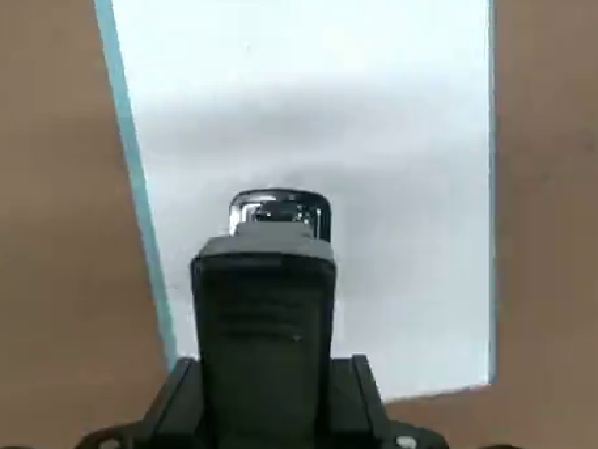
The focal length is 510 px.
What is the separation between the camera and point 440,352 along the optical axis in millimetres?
348

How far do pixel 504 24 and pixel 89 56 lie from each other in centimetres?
23.8

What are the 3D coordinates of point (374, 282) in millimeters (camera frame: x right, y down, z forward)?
(49, 37, 329)

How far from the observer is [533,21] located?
0.964ft

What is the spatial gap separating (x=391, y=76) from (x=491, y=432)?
0.877 ft

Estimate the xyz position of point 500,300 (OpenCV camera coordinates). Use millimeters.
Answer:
(137, 52, 342)

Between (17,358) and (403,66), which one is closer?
(403,66)

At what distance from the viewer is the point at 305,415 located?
0.120 metres

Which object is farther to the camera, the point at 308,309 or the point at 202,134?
the point at 202,134

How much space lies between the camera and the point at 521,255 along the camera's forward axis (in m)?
0.334

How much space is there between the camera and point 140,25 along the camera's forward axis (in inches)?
10.87

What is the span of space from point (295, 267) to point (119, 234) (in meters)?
0.228

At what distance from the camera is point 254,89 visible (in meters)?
0.290

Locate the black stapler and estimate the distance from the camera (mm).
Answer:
(266, 335), 113 mm

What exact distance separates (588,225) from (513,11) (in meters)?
0.148

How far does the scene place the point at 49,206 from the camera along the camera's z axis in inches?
11.81

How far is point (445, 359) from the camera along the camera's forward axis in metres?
0.349

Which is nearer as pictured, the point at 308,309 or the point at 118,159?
the point at 308,309

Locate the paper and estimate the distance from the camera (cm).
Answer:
(420, 228), 32.2 cm
